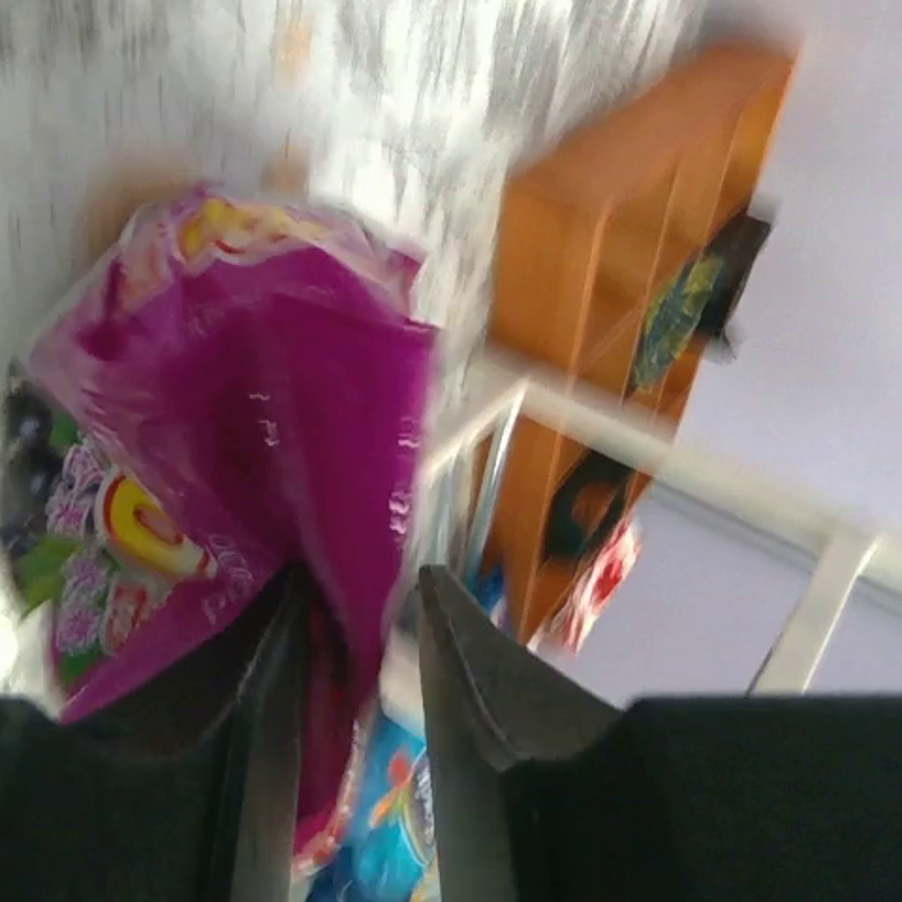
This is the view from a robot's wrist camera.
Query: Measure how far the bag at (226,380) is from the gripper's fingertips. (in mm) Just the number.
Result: 42
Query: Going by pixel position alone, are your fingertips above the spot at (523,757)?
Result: yes
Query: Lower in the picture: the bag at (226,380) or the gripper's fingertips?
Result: the gripper's fingertips
